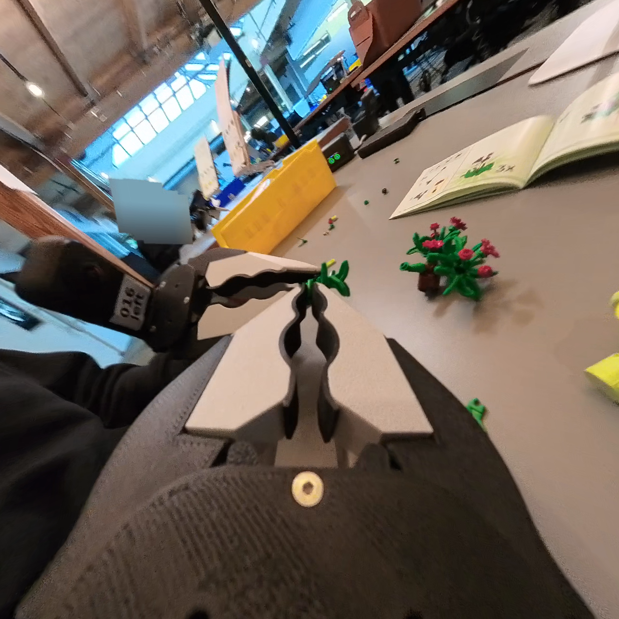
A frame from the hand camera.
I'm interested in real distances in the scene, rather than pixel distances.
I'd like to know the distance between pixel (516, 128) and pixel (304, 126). 317.6 cm
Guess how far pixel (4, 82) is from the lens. 329.5 cm
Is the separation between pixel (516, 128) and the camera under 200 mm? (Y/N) N
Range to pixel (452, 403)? 7.1 cm
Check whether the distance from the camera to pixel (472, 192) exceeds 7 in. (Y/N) Y
